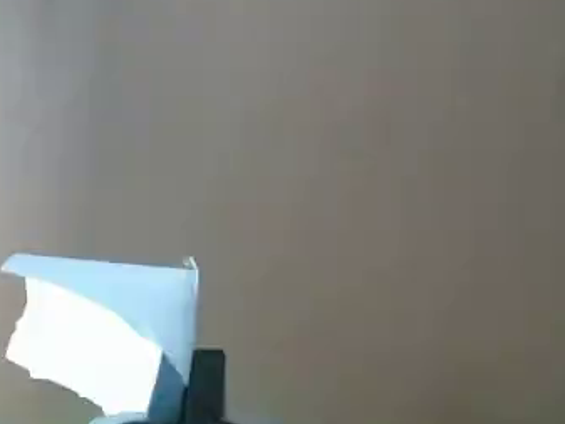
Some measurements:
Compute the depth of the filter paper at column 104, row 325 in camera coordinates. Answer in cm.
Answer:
18.0
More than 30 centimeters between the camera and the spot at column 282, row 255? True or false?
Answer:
True
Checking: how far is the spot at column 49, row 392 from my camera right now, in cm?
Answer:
57.4
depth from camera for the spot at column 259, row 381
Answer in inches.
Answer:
21.9
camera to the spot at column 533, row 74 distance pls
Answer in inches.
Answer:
16.3
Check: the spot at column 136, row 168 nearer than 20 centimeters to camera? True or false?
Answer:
False
